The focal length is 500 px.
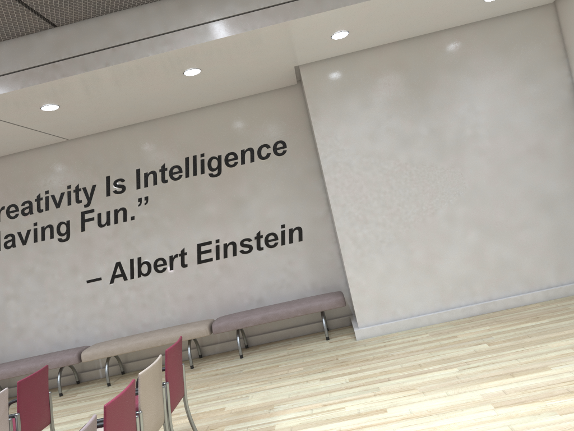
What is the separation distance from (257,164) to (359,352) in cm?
300

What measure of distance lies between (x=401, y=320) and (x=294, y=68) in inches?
135

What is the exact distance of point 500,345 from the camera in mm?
4854

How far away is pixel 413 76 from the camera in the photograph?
6168 millimetres

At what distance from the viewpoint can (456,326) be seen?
5.84 m

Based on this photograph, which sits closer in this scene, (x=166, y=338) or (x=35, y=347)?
(x=166, y=338)

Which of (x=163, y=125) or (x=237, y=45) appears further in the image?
(x=163, y=125)

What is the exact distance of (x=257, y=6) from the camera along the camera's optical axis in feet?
15.6

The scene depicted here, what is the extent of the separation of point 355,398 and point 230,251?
3350mm

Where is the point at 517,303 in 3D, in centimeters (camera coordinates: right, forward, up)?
(281, 606, -106)

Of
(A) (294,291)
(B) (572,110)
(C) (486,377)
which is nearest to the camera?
(C) (486,377)

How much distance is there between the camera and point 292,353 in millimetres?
6285

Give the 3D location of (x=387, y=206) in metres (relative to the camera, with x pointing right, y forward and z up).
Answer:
(1.25, 6.21, 0.11)

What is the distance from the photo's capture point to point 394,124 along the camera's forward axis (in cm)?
619

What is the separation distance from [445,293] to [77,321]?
524cm

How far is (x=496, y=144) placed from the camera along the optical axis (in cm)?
611

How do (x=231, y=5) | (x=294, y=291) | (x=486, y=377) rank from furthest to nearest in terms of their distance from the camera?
(x=294, y=291)
(x=231, y=5)
(x=486, y=377)

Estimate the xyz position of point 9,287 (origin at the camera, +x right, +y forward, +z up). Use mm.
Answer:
(-4130, 7407, -1066)

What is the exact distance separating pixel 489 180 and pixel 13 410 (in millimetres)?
6840

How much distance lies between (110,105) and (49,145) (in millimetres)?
1869

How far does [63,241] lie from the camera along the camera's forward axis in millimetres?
7353

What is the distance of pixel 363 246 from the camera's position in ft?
20.4

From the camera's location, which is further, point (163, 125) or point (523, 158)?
point (163, 125)
